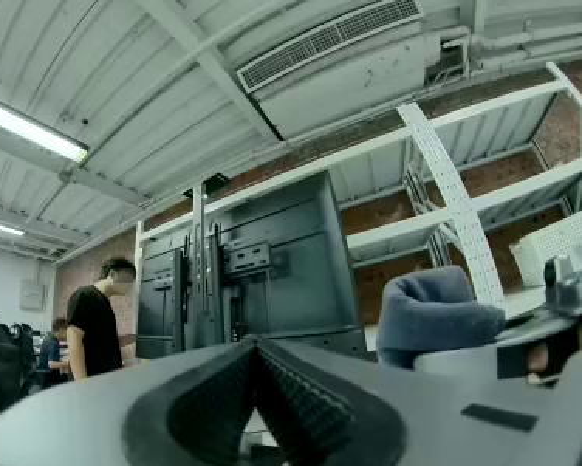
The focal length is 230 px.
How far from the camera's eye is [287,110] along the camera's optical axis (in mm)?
1628

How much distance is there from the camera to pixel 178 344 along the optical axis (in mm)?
782

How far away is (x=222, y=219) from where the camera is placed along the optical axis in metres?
1.045

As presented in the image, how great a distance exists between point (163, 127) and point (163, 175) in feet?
2.552

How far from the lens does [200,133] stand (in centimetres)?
201.6

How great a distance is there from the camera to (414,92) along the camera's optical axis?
62.68 inches

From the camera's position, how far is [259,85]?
1384 mm

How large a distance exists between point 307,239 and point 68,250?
5303mm

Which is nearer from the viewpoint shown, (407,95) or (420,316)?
(420,316)

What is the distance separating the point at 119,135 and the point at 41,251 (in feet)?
14.040

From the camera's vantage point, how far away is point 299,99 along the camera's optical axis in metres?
1.553

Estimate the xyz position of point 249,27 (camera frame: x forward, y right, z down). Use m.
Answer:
(1.234, -0.220, -1.373)

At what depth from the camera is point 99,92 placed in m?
1.277

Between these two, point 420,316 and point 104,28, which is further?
point 104,28

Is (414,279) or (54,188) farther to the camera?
(54,188)

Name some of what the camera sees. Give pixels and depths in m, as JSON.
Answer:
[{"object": "stand", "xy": [217, 277], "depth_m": 0.794}]

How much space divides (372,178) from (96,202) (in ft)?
11.351

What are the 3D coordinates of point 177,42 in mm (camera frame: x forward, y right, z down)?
(1172, -710, -1283)
